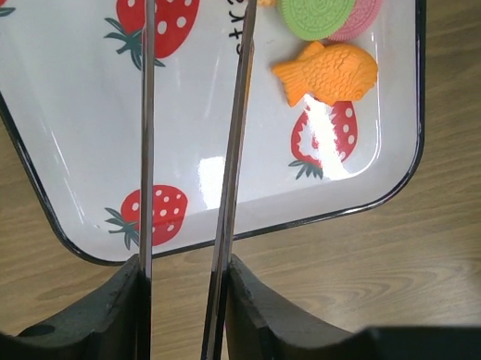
To widen the gripper's gap from the white strawberry-print tray at (58,56), is a move to the left or to the right needed?
right
camera fixed. does the green cookie at (313,17) move left or right to get centred horizontally?
left
